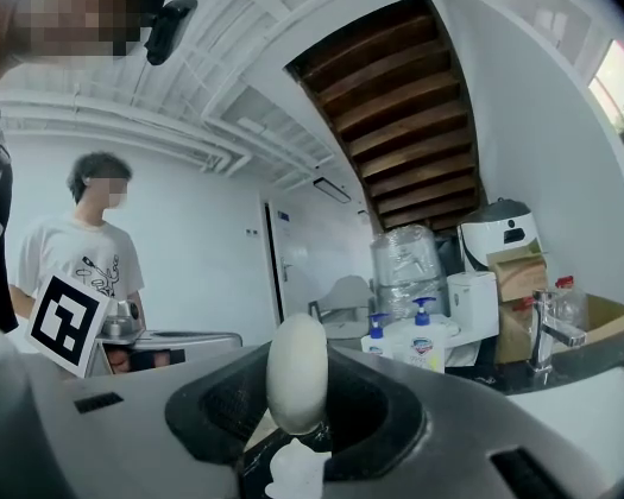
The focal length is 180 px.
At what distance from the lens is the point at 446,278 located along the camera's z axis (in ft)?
3.830

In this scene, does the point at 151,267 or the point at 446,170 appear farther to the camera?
the point at 446,170

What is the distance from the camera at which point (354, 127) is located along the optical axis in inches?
59.43

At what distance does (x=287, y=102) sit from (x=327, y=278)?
275.8 centimetres

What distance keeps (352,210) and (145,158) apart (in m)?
4.670

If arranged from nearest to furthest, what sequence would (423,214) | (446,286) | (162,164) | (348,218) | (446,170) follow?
(446,286)
(162,164)
(446,170)
(423,214)
(348,218)

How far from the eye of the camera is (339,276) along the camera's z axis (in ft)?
12.227

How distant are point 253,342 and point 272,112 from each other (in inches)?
101.17

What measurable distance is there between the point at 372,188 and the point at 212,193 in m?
1.836

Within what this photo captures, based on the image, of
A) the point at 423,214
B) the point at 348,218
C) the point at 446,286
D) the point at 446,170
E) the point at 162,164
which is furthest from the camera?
the point at 348,218

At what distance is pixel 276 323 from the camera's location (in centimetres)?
217.1

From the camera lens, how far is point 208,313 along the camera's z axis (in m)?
1.515

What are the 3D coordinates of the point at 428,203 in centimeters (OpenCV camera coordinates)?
(146.3, -58.0, 206.5)

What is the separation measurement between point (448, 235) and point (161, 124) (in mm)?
2904

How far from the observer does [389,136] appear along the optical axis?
1.460 m

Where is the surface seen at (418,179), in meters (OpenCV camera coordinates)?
(1.138, -0.739, 1.738)

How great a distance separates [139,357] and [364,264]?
5201 millimetres

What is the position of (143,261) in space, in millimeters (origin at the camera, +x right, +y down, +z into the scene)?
(-1405, 89, 1143)

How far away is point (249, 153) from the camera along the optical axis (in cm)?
177.5

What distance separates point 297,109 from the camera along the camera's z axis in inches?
57.92

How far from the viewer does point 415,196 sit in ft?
6.433

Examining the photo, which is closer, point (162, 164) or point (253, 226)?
point (162, 164)

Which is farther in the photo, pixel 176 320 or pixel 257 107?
pixel 257 107
